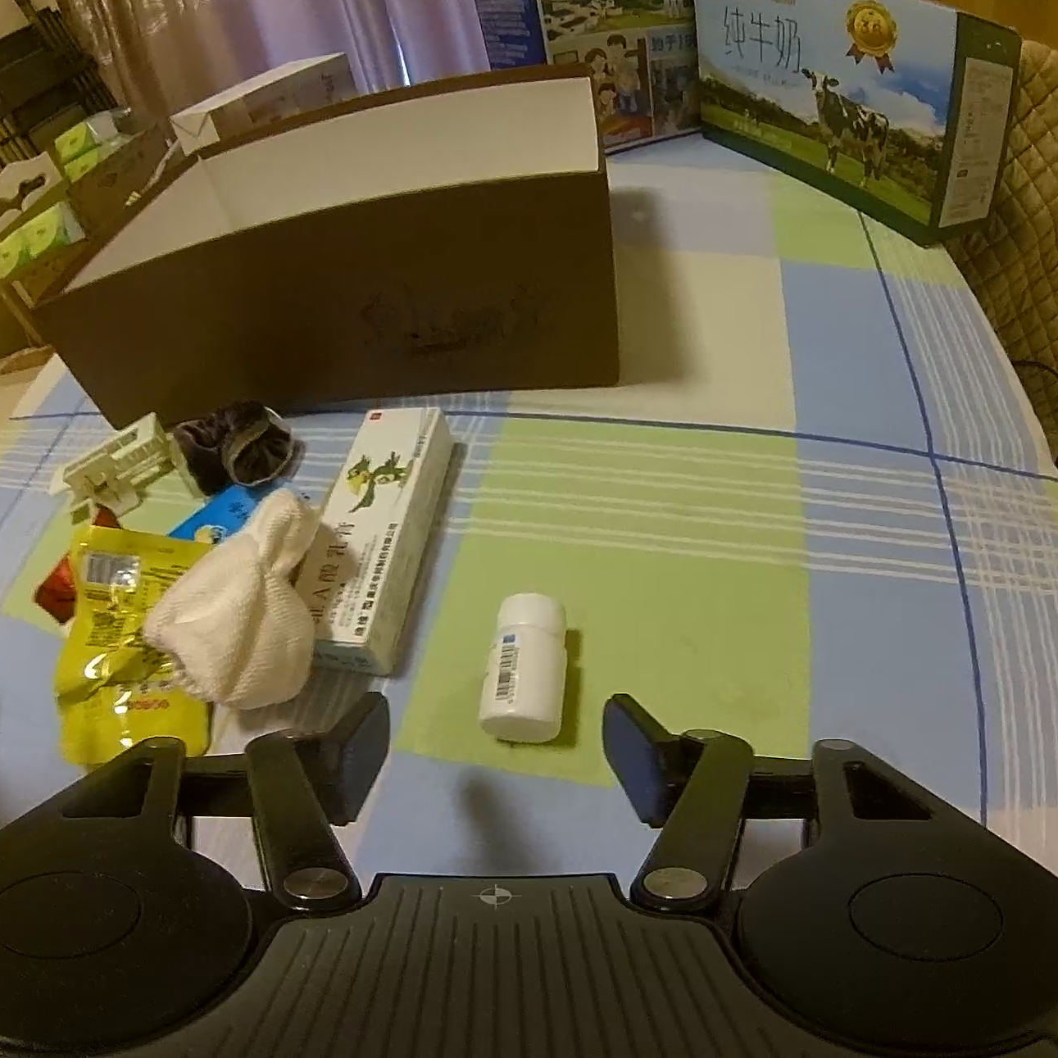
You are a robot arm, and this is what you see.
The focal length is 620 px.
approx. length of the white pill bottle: 0.052 metres
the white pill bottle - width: 0.027 metres
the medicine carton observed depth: 0.243 metres
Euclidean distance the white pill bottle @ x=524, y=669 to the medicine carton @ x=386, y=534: 0.083 metres
